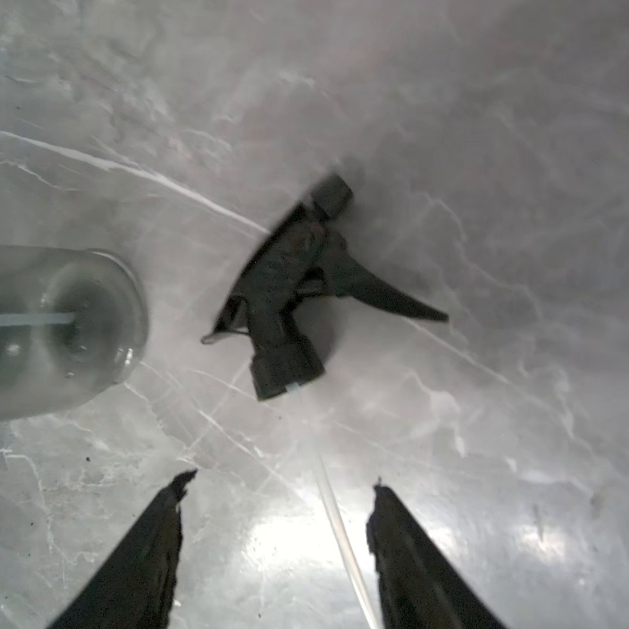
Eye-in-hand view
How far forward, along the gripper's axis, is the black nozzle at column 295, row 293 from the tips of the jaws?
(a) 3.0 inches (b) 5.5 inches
(a) 3.0 inches
